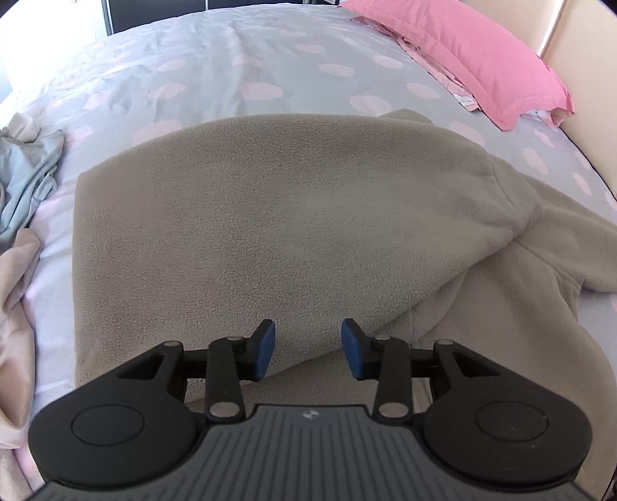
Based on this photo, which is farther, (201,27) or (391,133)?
(201,27)

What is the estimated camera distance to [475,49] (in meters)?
0.481

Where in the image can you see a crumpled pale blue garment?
(27, 185)

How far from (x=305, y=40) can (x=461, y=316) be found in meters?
0.733

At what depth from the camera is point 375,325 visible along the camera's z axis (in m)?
0.177

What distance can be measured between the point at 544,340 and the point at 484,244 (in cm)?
12.7

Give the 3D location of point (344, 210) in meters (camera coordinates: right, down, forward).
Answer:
(0.024, -0.034, 0.204)

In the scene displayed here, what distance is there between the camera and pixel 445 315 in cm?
22.1

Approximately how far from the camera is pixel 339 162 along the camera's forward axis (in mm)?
217

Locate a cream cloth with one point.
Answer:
(16, 308)

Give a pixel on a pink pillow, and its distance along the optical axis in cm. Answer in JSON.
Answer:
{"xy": [482, 58], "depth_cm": 47.4}

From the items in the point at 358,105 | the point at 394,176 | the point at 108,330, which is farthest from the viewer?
the point at 358,105

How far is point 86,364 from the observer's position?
142 millimetres

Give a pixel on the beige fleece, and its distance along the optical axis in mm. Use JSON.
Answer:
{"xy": [270, 216], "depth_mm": 193}

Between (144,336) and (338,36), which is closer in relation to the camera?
(144,336)

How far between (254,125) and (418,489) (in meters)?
0.229

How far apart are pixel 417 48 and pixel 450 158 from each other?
637 mm

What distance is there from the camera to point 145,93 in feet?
1.312

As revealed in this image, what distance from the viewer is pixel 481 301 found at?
0.755 ft

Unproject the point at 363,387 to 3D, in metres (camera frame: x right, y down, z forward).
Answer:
(0.037, 0.092, 0.187)

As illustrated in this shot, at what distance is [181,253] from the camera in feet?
0.559
